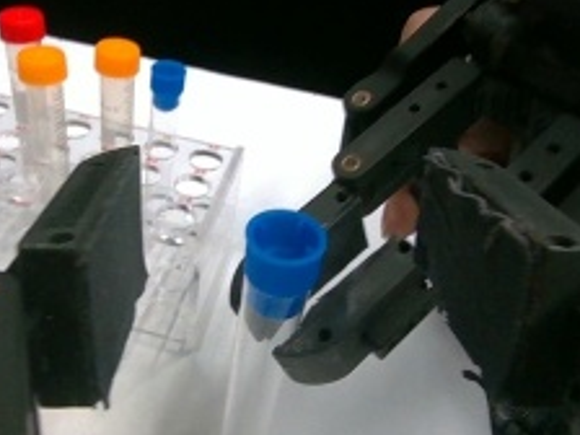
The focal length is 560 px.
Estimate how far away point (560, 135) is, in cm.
13.3
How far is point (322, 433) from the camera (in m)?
0.246
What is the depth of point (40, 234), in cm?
7.5
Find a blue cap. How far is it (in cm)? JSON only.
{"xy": [283, 255], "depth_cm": 11.8}
